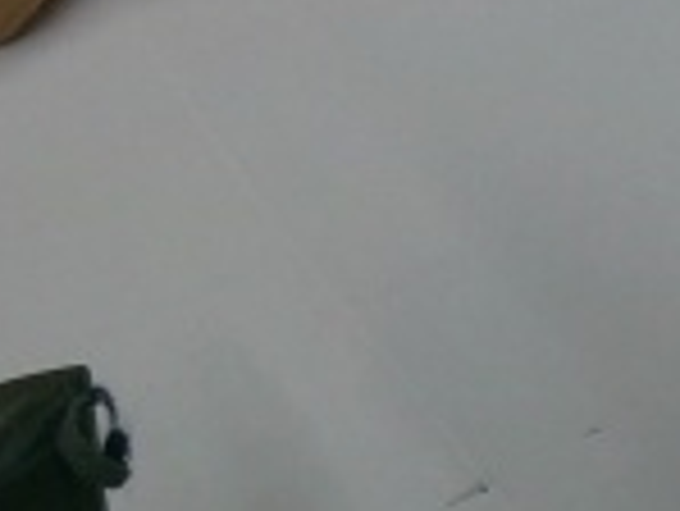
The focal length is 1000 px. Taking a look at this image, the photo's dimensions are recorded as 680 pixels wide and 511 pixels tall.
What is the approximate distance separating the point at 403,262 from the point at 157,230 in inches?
1.56

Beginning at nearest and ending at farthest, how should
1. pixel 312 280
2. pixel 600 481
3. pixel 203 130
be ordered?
1. pixel 600 481
2. pixel 312 280
3. pixel 203 130

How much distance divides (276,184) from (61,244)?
34 millimetres

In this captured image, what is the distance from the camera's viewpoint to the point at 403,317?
0.482ft

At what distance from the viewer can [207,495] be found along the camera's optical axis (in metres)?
0.14

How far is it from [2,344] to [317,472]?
0.173 feet

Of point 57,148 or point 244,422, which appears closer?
point 244,422

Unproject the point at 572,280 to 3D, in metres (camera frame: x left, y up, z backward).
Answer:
(-0.035, -0.004, -0.146)

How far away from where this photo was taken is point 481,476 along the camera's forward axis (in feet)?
0.43

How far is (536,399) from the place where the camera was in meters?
0.14

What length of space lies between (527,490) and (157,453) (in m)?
0.05

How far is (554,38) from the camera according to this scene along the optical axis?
173 millimetres

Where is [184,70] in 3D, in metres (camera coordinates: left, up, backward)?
(0.026, 0.032, -0.181)

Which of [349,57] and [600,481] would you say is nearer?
[600,481]

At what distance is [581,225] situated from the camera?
0.15 meters

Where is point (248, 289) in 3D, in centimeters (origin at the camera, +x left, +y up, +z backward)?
(1.3, -0.5, -15.4)

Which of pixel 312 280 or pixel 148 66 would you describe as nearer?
pixel 312 280

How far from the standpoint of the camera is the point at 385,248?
15.4 cm

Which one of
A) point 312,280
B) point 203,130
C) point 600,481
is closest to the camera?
point 600,481

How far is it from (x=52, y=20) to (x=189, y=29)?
0.085ft

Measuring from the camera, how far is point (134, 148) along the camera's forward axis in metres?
0.17

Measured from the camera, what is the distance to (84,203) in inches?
6.62
